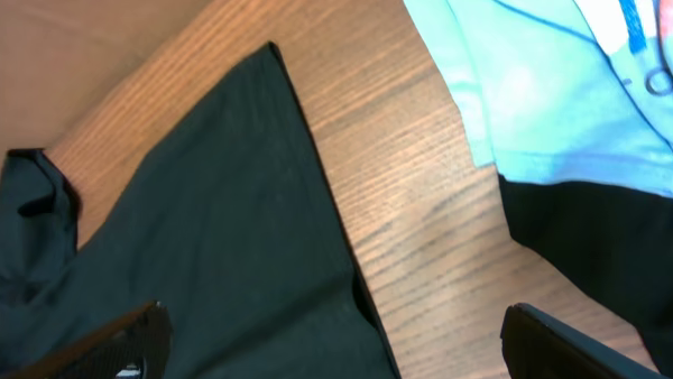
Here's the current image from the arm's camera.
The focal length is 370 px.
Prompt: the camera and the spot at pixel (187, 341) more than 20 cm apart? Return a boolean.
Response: true

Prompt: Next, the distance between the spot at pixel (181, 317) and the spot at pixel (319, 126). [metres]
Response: 0.229 m

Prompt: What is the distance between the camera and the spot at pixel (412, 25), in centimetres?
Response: 26.7 cm

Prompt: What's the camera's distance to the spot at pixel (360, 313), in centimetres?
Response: 27.9 cm

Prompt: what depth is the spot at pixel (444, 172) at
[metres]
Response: 0.257 m

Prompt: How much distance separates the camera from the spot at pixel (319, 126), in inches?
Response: 11.6 in

